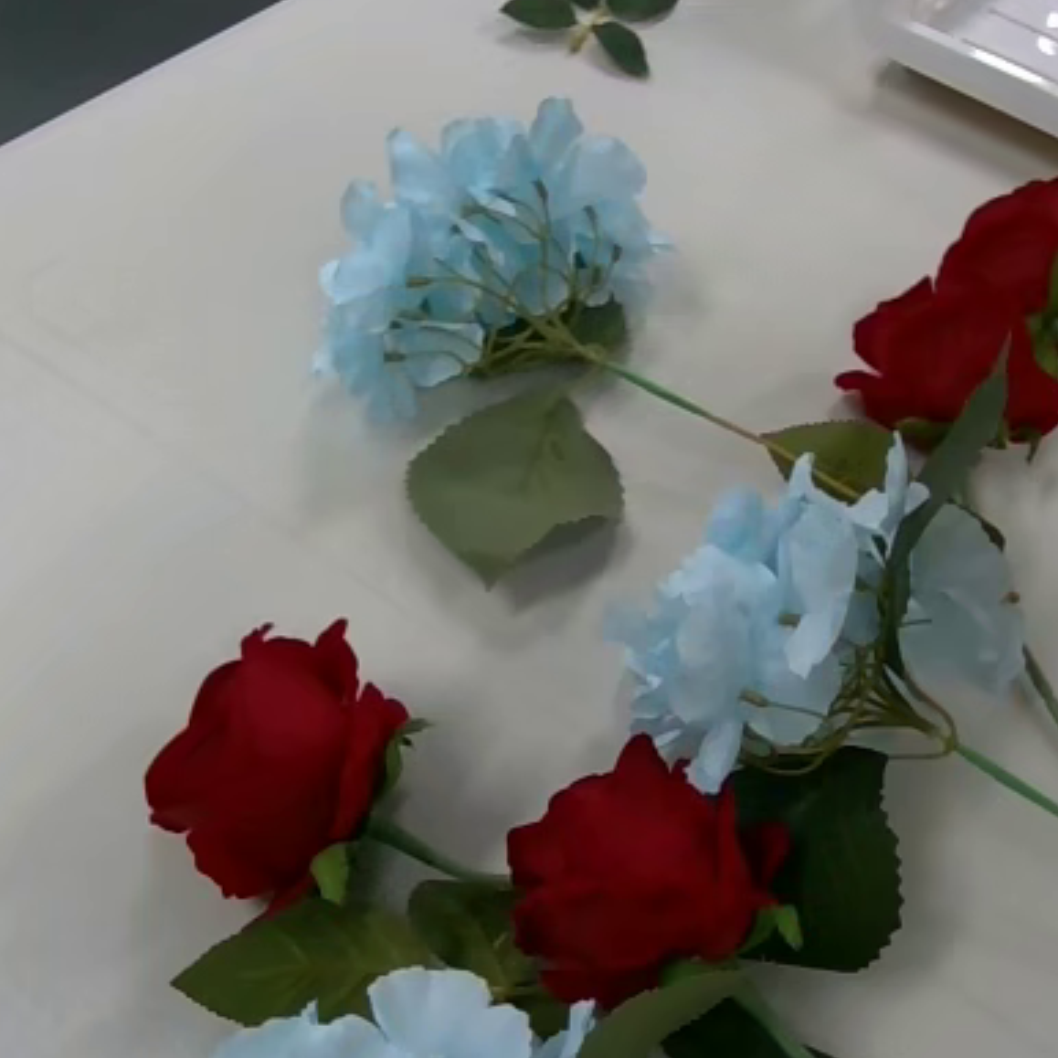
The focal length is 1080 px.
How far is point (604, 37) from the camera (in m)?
0.619
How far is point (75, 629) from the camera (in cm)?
38.6
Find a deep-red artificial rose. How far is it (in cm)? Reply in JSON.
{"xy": [927, 352], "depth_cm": 43.8}
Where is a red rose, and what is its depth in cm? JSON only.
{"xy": [278, 755], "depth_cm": 29.9}
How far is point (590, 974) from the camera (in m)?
0.286
